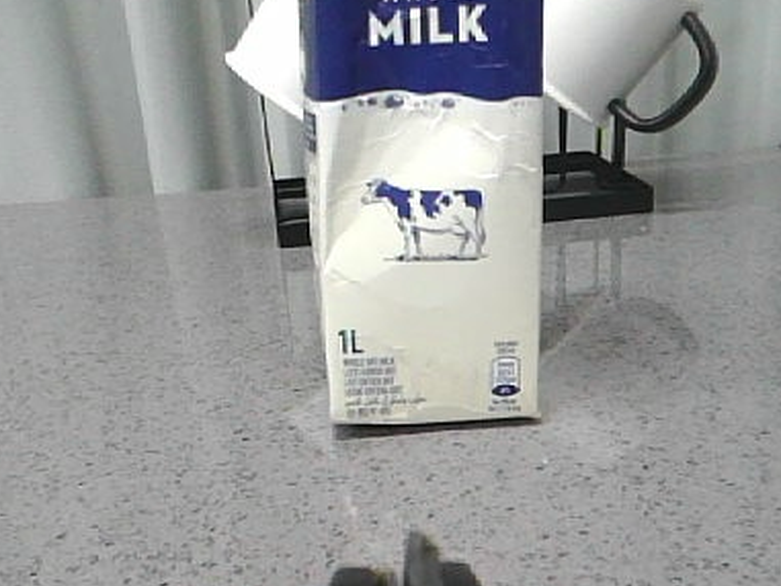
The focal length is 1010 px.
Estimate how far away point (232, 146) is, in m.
0.754
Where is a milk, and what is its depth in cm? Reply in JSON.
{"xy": [423, 117], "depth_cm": 30.9}
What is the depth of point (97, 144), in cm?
75.2
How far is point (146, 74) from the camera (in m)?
0.716
